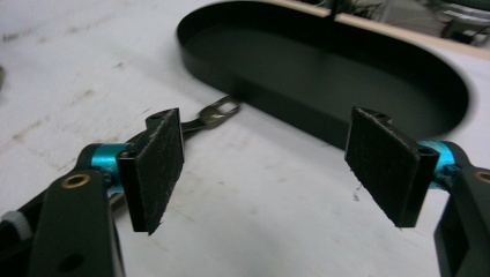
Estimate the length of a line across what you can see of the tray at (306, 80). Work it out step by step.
Real span ≈ 28.4 cm
Opposite edges: (177, 37), (461, 121)
Apparent span = √((461 − 177)² + (121 − 37)²) = 296 px
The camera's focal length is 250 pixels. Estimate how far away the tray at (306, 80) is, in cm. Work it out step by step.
Depth = focal length × real span ÷ apparent span = 250 × 28.4 ÷ 296 = 24.0 cm
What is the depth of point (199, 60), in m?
0.238
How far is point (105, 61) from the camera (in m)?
0.285
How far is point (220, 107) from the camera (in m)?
0.236
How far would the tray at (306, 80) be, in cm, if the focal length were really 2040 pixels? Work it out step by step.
Depth = focal length × real span ÷ apparent span = 2040 × 28.4 ÷ 296 = 195.7 cm
